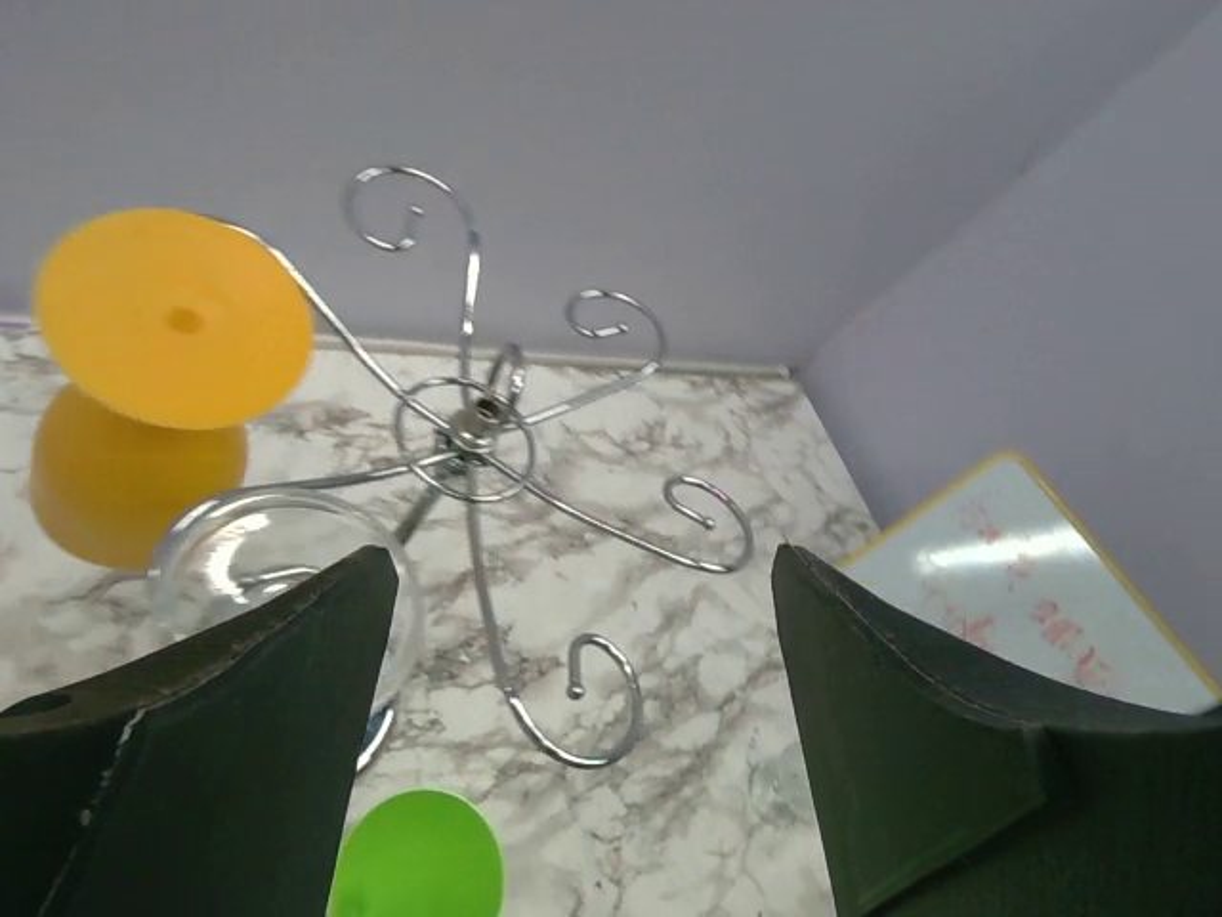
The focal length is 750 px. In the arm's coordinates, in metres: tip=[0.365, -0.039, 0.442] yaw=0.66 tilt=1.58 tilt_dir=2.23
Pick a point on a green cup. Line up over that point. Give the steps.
Green cup: at (422, 858)
Spot straight below the gripper: (226, 916)
Error right in the picture: about 0.065 m
Error up in the picture: about 0.009 m
Picture right, in the arm's axes = (cos(yaw), sin(yaw)) = (cos(0.66), sin(0.66)) = (0.790, 0.613)
Picture up, in the arm's axes = (-sin(yaw), cos(yaw)) = (-0.613, 0.790)
Move = error right * picture right + error up * picture up = 0.065 * (0.790, 0.613) + 0.009 * (-0.613, 0.790) = (0.046, 0.047) m
New position = tip + move = (0.365, -0.039) + (0.046, 0.047) = (0.411, 0.008) m
Length of the move = sqrt(0.046^2 + 0.047^2) = 0.066 m
Lined up before moving (within 0.02 m)? 0.066 >= 0.02, so no
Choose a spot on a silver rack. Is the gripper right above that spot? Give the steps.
Silver rack: at (468, 438)
Spot straight below the gripper: (226, 916)
Error right in the picture: about -0.001 m
Error up in the picture: about 0.107 m
Picture right, in the arm's axes = (cos(yaw), sin(yaw)) = (cos(0.66), sin(0.66)) = (0.790, 0.613)
Picture up, in the arm's axes = (-sin(yaw), cos(yaw)) = (-0.613, 0.790)
Move = error right * picture right + error up * picture up = -0.001 * (0.790, 0.613) + 0.107 * (-0.613, 0.790) = (-0.066, 0.084) m
New position = tip + move = (0.365, -0.039) + (-0.066, 0.084) = (0.299, 0.045) m
Length of the move = sqrt((-0.066)^2 + 0.084^2) = 0.107 m
Lined up (within 0.02 m)? 0.107 >= 0.02, so no
